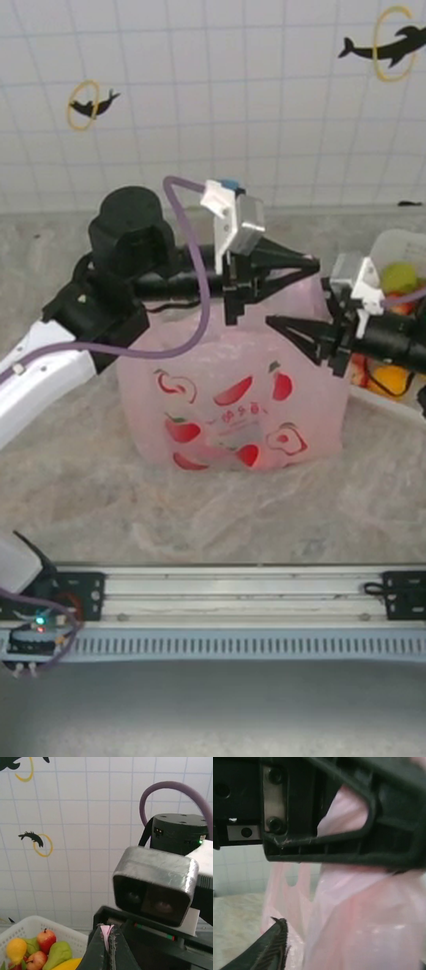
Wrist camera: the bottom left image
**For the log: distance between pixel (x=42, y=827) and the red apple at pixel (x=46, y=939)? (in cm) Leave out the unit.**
34

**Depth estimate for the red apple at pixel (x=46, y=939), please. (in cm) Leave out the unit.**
53

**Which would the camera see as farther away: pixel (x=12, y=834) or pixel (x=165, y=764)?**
pixel (x=12, y=834)

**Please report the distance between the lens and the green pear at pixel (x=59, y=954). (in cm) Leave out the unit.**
50

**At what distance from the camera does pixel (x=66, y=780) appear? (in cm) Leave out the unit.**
57

